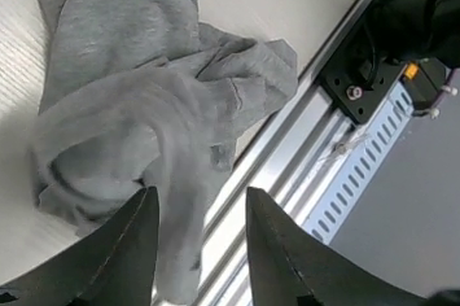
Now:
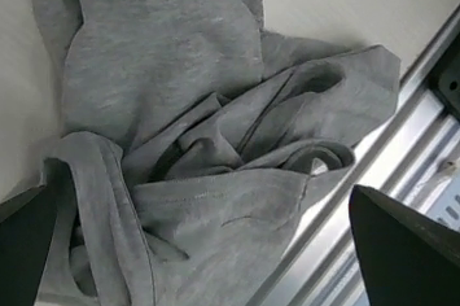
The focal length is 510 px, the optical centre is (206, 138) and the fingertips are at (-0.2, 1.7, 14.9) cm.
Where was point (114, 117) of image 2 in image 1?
[90, 65]
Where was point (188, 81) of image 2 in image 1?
[148, 38]
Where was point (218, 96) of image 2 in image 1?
[167, 56]
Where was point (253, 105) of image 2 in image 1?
[193, 63]
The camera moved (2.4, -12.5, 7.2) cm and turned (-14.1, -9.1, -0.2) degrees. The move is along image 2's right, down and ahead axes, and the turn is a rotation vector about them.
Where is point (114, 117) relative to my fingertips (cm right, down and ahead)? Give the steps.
Same point in image 1: (90, 65)
Lens distortion: small
Without the rotation = (90, 65) rotated by (14.1, 9.1, 0.2) degrees = (169, -68)
Disparity in y = -68 - 117 = -185 px
Pixels from centre = -68 - 138 = -206 px
Depth = (focal length × move down - pixels from centre × move ahead) / disparity = (510 × (-12.5) - (-206) × 7.2) / (-185) = (-6375 - (-1483.2)) / (-185) = -4891.8 / (-185) = 26.4 cm
Right of the camera = (x - centre x) × depth / focal length = (114 - 206) × 26.4 / 510 = -4.8 cm
Down from the camera = (y - centre y) × depth / focal length = (117 - 138) × 26.4 / 510 = -1.1 cm
Offset = (right, down, depth) - fingertips = (-4.8, -1.1, 26.4) - (-0.2, 1.7, 14.9) = (-4.6, -2.8, 11.5) cm
Would closing now pinch that exact spot? no
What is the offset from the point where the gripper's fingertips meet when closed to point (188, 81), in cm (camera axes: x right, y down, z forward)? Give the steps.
Same point in image 1: (148, 38)
Lens distortion: small
Without the rotation = (148, 38) rotated by (14.1, 9.1, 0.2) degrees = (229, -101)
Disparity in y = -101 - 81 = -182 px
Pixels from centre = -101 - 138 = -239 px
Depth = (focal length × move down - pixels from centre × move ahead) / disparity = (510 × (-12.5) - (-239) × 7.2) / (-182) = (-6375 - (-1720.8)) / (-182) = -4654.2 / (-182) = 25.6 cm
Right of the camera = (x - centre x) × depth / focal length = (188 - 206) × 25.6 / 510 = -0.9 cm
Down from the camera = (y - centre y) × depth / focal length = (81 - 138) × 25.6 / 510 = -2.9 cm
Offset = (right, down, depth) - fingertips = (-0.9, -2.9, 25.6) - (-0.2, 1.7, 14.9) = (-0.7, -4.6, 10.7) cm
Would closing now pinch that exact spot? no
